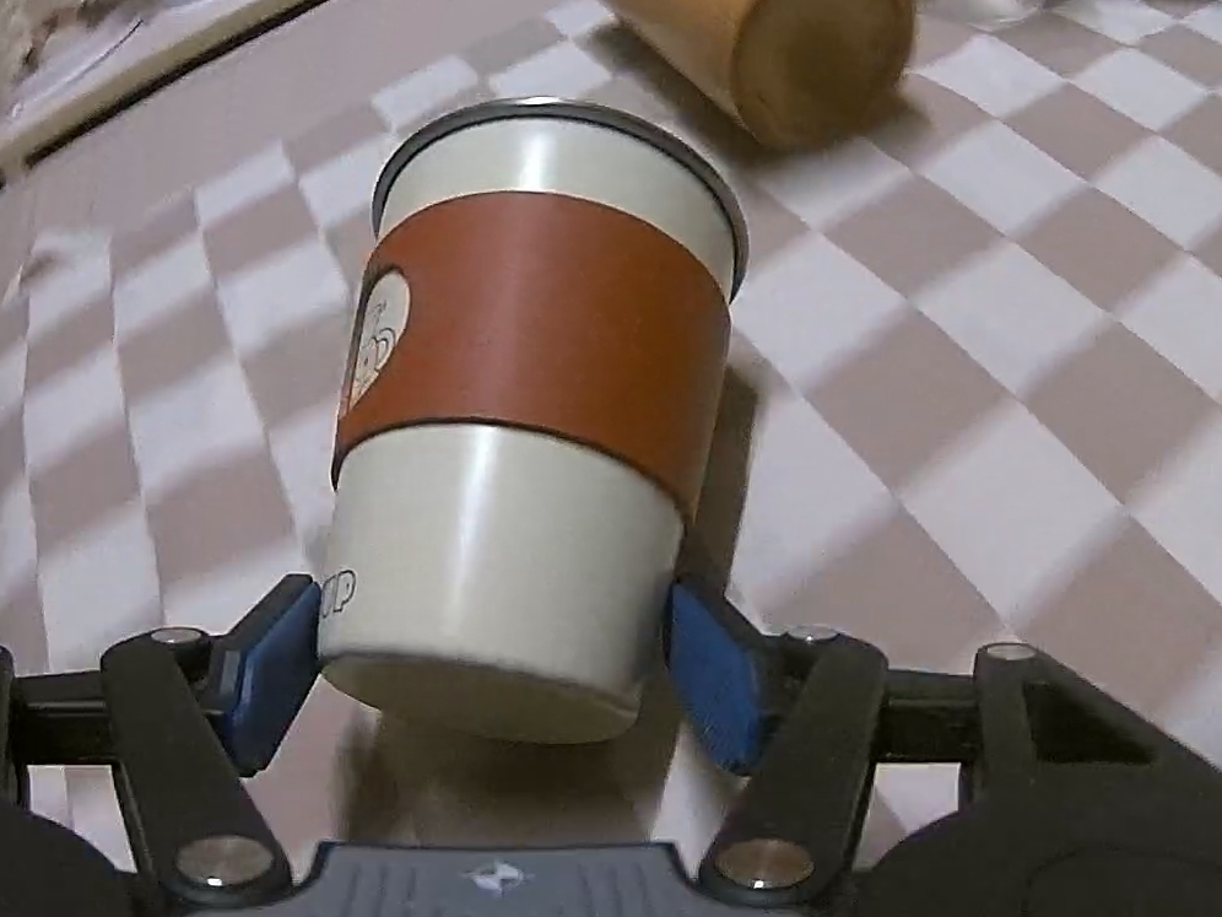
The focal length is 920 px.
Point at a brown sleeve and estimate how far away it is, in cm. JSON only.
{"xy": [555, 312], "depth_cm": 13.3}
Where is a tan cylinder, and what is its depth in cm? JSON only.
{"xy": [787, 19], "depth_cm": 23.1}
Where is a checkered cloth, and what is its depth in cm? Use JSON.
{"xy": [1107, 356], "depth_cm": 18.4}
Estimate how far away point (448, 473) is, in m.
0.12
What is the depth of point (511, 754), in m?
0.17
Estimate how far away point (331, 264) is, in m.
0.29
